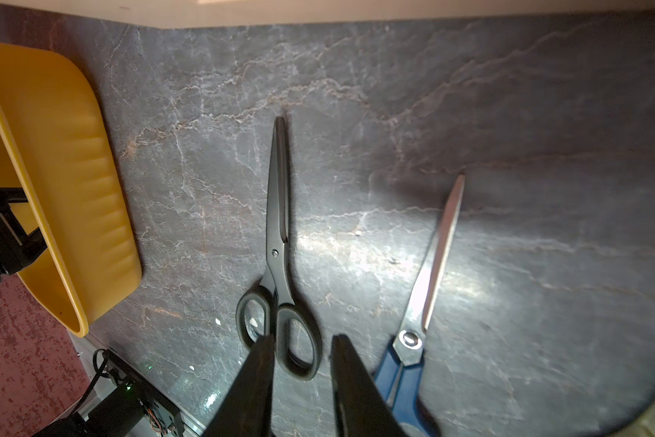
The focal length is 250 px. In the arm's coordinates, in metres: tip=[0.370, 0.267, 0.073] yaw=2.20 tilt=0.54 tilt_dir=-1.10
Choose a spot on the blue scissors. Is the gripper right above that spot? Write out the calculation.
Blue scissors: pixel (402, 364)
Going straight down, the gripper lands at: (353, 268)
Error right in the image ≈ 0.032 m
Error up in the image ≈ -0.047 m
Image right, in the arm's axes = (cos(yaw), sin(yaw)) = (cos(2.20), sin(2.20)) = (-0.589, 0.808)
Image up, in the arm's axes = (-sin(yaw), cos(yaw)) = (-0.808, -0.589)
Move = error right × image right + error up × image up = 0.032 × (-0.589, 0.808) + (-0.047) × (-0.808, -0.589) = (0.019, 0.054) m
Goal = tip + move = (0.370, 0.267) + (0.019, 0.054) = (0.389, 0.321) m
Distance to move = √(0.019² + 0.054²) = 0.057 m
Lined up (within 0.02 m)? 0.057 ≥ 0.02, so no
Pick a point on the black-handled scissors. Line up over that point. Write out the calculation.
Black-handled scissors: pixel (269, 293)
Going straight down, the gripper lands at: (353, 268)
Error right in the image ≈ -0.056 m
Error up in the image ≈ -0.035 m
Image right, in the arm's axes = (cos(yaw), sin(yaw)) = (cos(2.20), sin(2.20)) = (-0.589, 0.808)
Image up, in the arm's axes = (-sin(yaw), cos(yaw)) = (-0.808, -0.589)
Move = error right × image right + error up × image up = -0.056 × (-0.589, 0.808) + (-0.035) × (-0.808, -0.589) = (0.061, -0.025) m
Goal = tip + move = (0.370, 0.267) + (0.061, -0.025) = (0.431, 0.242) m
Distance to move = √(0.061² + (-0.025)²) = 0.066 m
Already lined up (within 0.02 m)? 0.066 ≥ 0.02, so no
